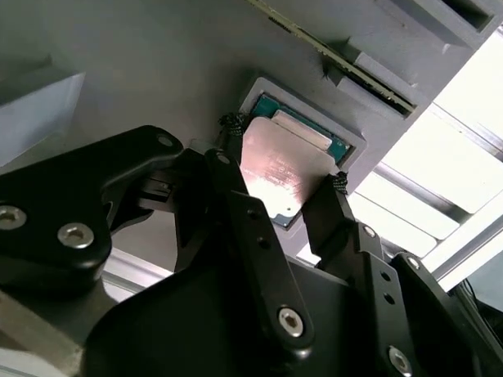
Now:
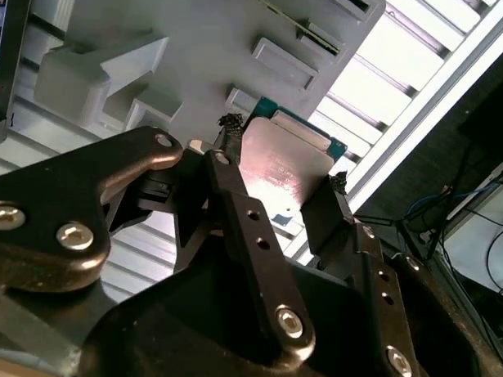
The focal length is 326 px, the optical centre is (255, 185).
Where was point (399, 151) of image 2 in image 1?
[483, 250]
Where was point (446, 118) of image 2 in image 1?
hidden
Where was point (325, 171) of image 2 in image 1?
moved
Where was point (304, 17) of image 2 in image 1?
[340, 38]
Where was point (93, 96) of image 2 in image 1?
out of view
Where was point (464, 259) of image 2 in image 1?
[486, 286]
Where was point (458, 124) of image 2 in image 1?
hidden
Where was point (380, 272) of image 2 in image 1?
on the gripper
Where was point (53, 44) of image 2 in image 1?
out of view
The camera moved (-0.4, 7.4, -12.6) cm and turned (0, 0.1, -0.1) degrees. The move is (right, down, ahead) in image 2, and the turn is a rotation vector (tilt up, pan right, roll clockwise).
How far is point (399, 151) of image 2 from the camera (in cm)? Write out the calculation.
In image 1: (483, 250)
Lens distortion: small
Without the rotation = (483, 250) rotated by (0, -0.1, 0.1) degrees = (482, 250)
Shift in y = 250 - 151 = 99 px
Pixels from centre = 250 - 185 = 65 px
Depth = (focal length * move down - pixels from centre * move ahead) / shift = (326 * 7.4 - 65 * (-12.6)) / 99 = (2412.4 - (-819)) / 99 = 3231.4 / 99 = 32.6 cm
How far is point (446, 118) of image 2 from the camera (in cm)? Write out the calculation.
In image 1: hidden, so can't triangulate
Depth by eye: about 116.7 cm
